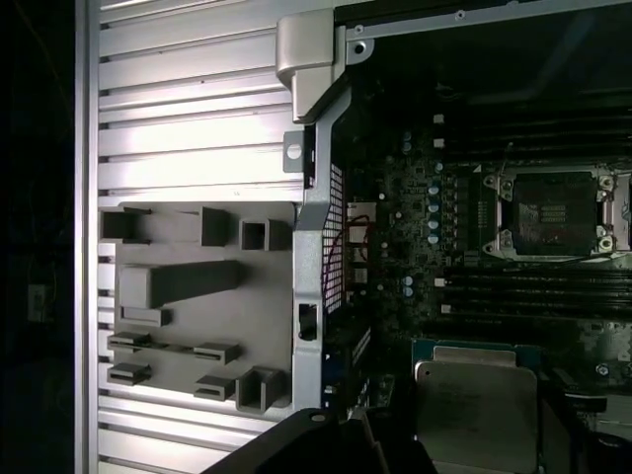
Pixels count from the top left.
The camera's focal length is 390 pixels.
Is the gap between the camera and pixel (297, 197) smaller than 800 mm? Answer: Yep.
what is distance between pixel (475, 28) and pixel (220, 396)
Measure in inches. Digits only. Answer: 12.7
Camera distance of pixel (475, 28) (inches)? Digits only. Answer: 6.7
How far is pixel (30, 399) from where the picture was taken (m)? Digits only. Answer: 1.529
